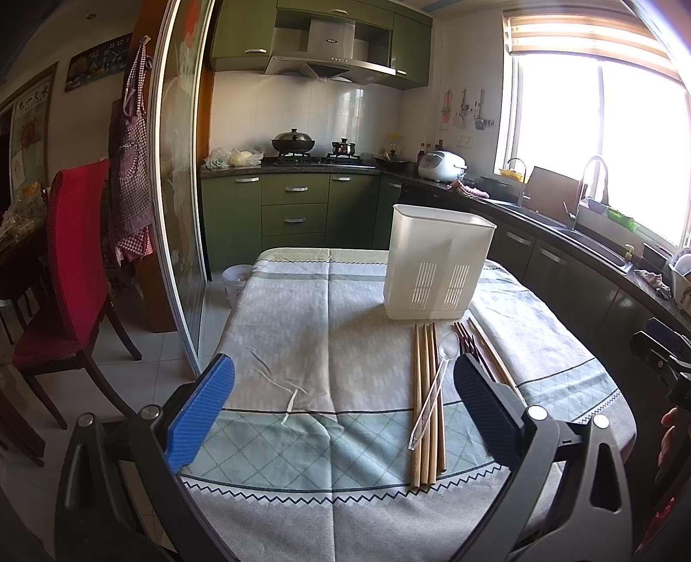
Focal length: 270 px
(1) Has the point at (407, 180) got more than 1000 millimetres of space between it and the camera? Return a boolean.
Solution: True
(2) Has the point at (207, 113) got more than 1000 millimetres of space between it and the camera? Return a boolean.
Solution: True
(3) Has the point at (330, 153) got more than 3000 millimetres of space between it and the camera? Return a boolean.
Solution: False
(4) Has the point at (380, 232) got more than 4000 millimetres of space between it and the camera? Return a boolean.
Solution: False
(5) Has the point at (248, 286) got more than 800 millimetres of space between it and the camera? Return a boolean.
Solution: False
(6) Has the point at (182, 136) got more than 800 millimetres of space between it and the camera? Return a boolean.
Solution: True
